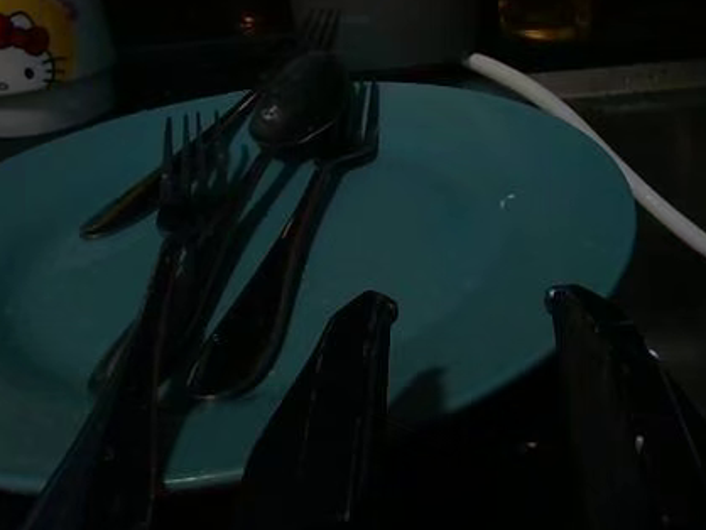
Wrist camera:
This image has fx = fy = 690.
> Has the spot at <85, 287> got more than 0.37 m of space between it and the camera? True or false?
False.
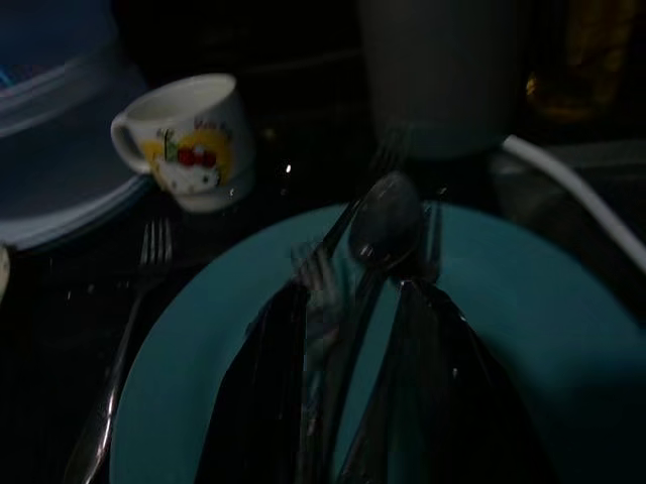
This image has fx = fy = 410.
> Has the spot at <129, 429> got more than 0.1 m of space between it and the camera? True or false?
True.
